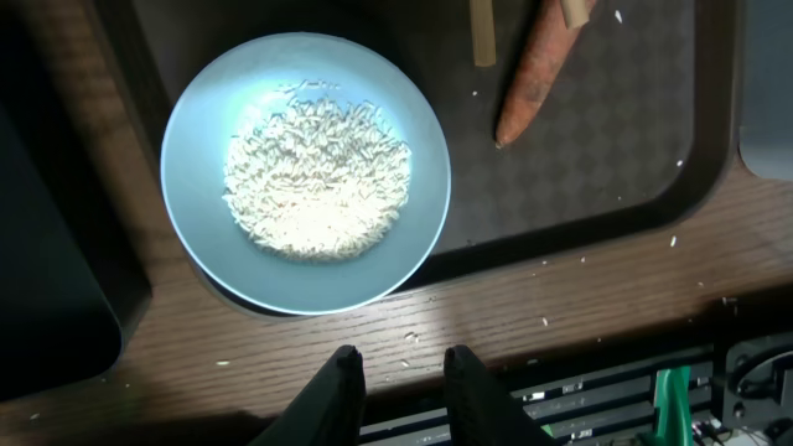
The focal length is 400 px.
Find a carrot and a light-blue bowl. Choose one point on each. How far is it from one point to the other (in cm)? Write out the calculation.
Carrot: at (552, 39), depth: about 18.5 cm
Light-blue bowl: at (285, 60), depth: about 17.3 cm
Gap across the image: about 12.0 cm
Depth gap = 18.5 - 17.3 = 1.2 cm
Distance = sqrt(gap across the image^2 + depth gap^2) = sqrt(12.0^2 + 1.2^2) = 12.1 cm
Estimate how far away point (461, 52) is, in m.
0.202
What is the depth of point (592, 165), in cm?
22.6
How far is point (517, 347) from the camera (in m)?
0.262
